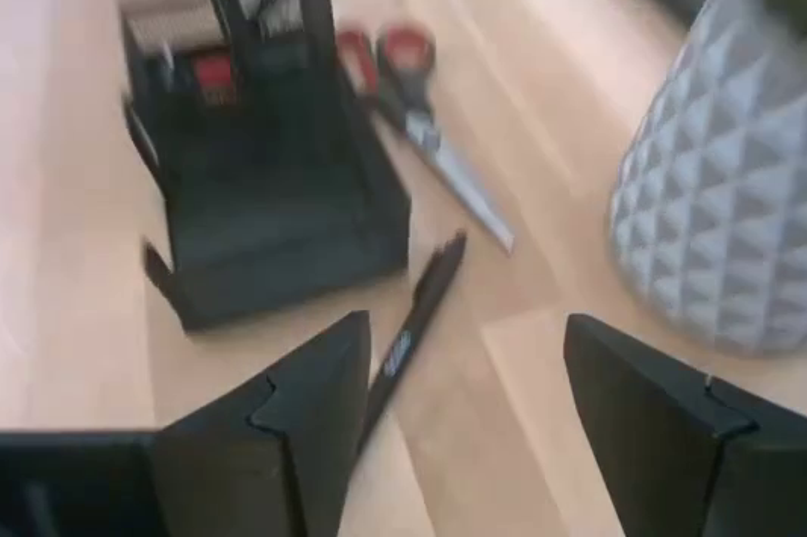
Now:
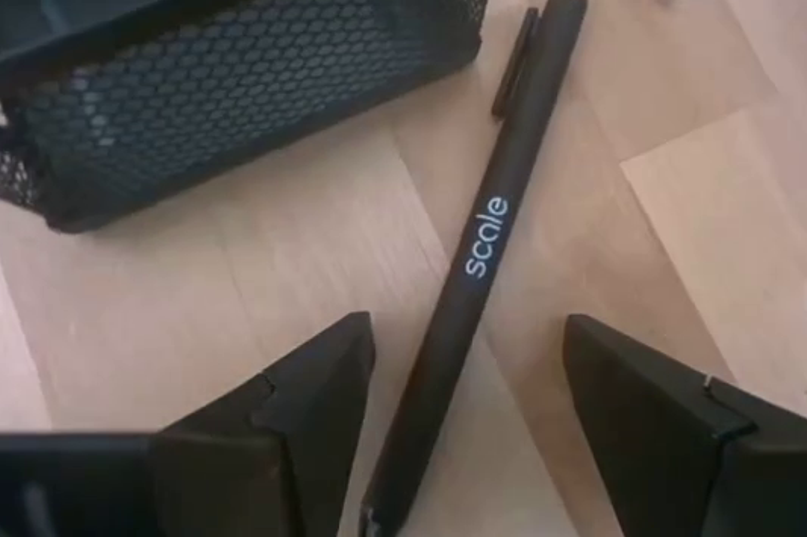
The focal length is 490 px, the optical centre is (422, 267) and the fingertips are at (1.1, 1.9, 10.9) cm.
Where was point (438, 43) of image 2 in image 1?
[387, 251]
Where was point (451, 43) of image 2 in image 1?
[393, 251]
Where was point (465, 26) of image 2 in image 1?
[401, 244]
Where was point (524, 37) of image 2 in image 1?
[432, 262]
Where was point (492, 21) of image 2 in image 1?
[415, 249]
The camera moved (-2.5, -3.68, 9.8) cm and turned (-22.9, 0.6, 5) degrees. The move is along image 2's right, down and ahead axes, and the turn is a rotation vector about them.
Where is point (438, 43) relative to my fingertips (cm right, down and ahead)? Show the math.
In image 1: (387, 251)
Lens distortion: small
Without the rotation = (387, 251) rotated by (22.9, -0.6, -5) degrees = (367, 45)
Shift in x = 367 - 438 = -71 px
Pixels from centre = 367 - 422 = -55 px
Depth = (focal length × move right - pixels from centre × move ahead) / shift = (490 × (-2.5) - (-55) × 9.8) / (-71) = (-1225 - (-539)) / (-71) = -686 / (-71) = 9.7 cm
Right of the camera = (x - centre x) × depth / focal length = (438 - 422) × 9.7 / 490 = 0.3 cm
Down from the camera = (y - centre y) × depth / focal length = (43 - 267) × 9.7 / 490 = -4.4 cm
Offset = (right, down, depth) - fingertips = (0.3, -4.4, 9.7) - (1.1, 1.9, 10.9) = (-0.8, -6.3, -1.2) cm
Would closing now pinch that exact spot? no
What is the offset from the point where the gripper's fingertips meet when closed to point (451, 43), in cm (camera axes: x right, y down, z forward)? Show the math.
In image 1: (393, 251)
Lens distortion: small
Without the rotation = (393, 251) rotated by (22.9, -0.6, -5) degrees = (374, 44)
Shift in x = 374 - 451 = -77 px
Pixels from centre = 374 - 422 = -48 px
Depth = (focal length × move right - pixels from centre × move ahead) / shift = (490 × (-2.5) - (-48) × 9.8) / (-77) = (-1225 - (-470.4)) / (-77) = -754.6 / (-77) = 9.8 cm
Right of the camera = (x - centre x) × depth / focal length = (451 - 422) × 9.8 / 490 = 0.6 cm
Down from the camera = (y - centre y) × depth / focal length = (43 - 267) × 9.8 / 490 = -4.5 cm
Offset = (right, down, depth) - fingertips = (0.6, -4.5, 9.8) - (1.1, 1.9, 10.9) = (-0.5, -6.4, -1.1) cm
Would closing now pinch that exact spot? no
